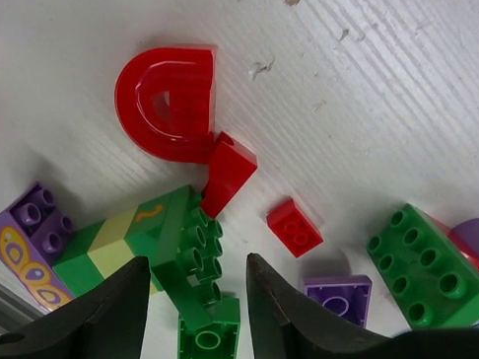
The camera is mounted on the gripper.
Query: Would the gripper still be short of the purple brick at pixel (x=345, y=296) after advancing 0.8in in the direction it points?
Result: no
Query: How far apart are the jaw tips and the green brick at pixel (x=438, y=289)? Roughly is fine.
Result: about 4in
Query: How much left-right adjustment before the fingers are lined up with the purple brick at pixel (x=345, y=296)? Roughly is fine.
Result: right 3in
